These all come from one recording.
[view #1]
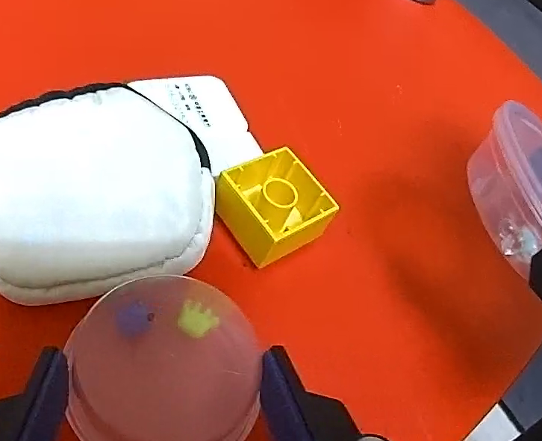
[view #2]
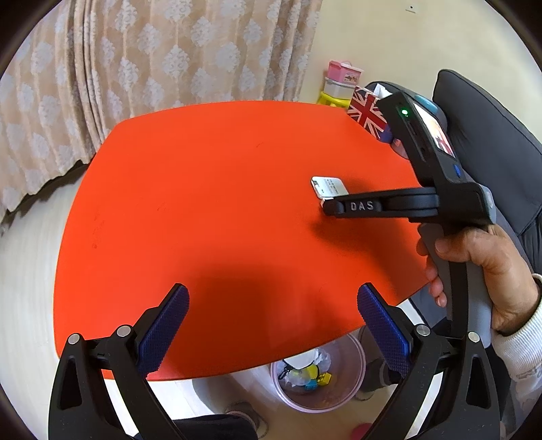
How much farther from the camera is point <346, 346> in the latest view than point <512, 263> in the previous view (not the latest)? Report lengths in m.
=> 0.310 m
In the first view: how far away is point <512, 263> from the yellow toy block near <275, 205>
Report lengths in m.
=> 0.079 m
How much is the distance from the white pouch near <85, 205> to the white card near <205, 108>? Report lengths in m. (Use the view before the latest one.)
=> 0.080 m
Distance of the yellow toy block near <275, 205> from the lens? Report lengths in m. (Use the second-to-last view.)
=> 0.155 m
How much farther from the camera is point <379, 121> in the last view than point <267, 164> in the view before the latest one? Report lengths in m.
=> 0.244 m
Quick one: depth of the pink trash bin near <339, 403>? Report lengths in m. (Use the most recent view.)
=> 0.304 m
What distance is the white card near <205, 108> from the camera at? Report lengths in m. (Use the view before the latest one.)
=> 0.193 m
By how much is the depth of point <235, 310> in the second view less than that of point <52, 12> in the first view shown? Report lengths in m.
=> 0.053 m
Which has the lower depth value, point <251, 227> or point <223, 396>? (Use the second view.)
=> point <251, 227>
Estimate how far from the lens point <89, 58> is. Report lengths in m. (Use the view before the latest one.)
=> 0.202 m
